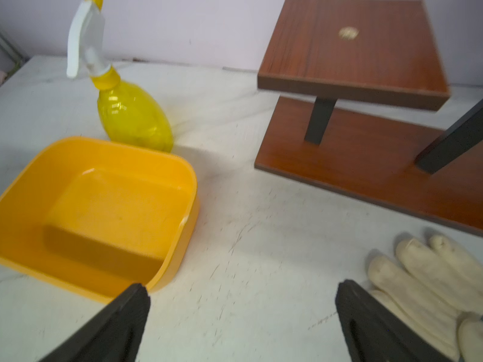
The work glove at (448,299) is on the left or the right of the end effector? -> right
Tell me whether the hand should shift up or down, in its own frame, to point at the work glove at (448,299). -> down
